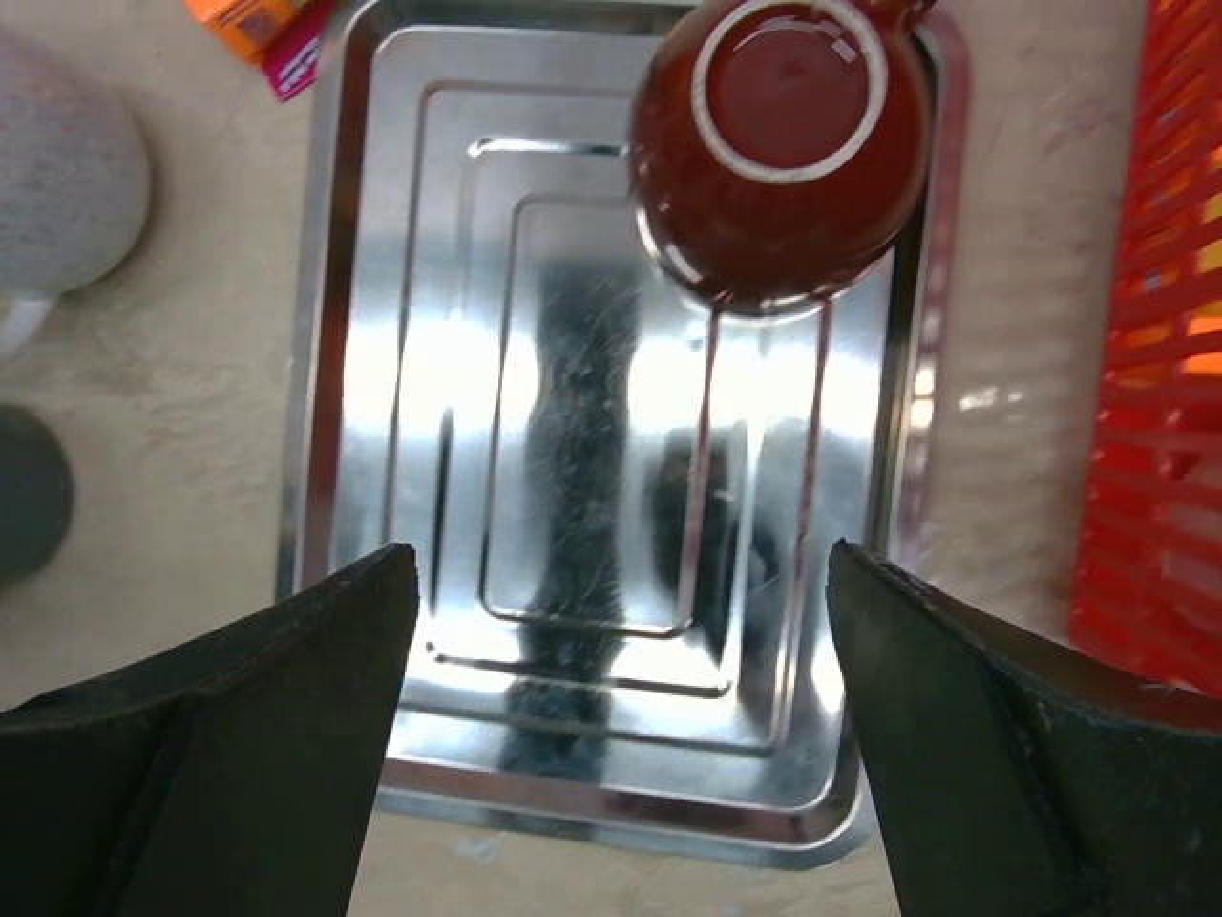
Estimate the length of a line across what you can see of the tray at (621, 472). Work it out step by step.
Real size ≈ 26.4 cm
Edge pixels: (293, 395), (926, 446)
Apparent size = √((926 − 293)² + (446 − 395)²) = 635 px
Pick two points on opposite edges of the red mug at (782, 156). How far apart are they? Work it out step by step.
Real size ≈ 9.5 cm
Edge pixels: (631, 156), (927, 156)
Apparent size = 927 − 631 = 296 px
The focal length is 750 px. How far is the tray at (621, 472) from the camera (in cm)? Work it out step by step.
Distance from the camera = focal length × real size ÷ apparent size = 750 × 26.4 ÷ 635 = 31.2 cm
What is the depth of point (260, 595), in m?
0.327
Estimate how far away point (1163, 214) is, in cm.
24.6
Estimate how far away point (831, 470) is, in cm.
30.2
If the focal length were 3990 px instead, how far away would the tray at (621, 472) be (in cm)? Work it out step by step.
Distance from the camera = focal length × real size ÷ apparent size = 3990 × 26.4 ÷ 635 = 165.9 cm
